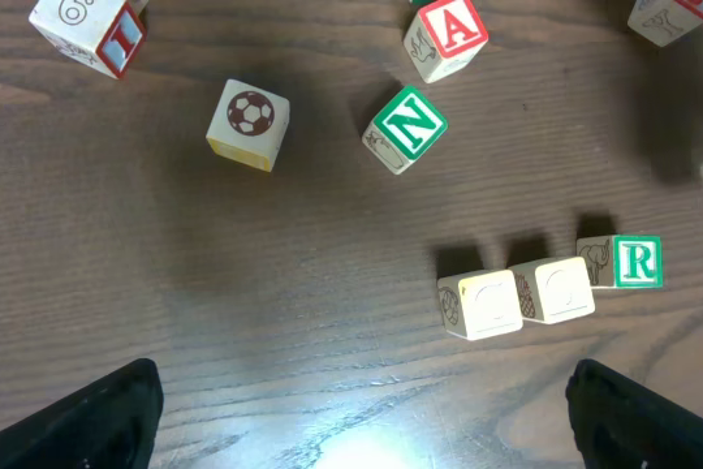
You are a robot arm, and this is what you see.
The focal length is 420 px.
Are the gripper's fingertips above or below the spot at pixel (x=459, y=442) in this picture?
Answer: Above.
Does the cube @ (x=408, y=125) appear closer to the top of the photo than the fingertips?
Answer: Yes.
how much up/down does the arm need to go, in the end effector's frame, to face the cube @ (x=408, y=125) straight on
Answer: Up by 2.9 centimetres.
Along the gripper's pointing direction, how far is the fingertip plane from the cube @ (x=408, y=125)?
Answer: Around 13.9 centimetres.
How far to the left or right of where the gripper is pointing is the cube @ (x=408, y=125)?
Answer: Right by 2.3 centimetres.
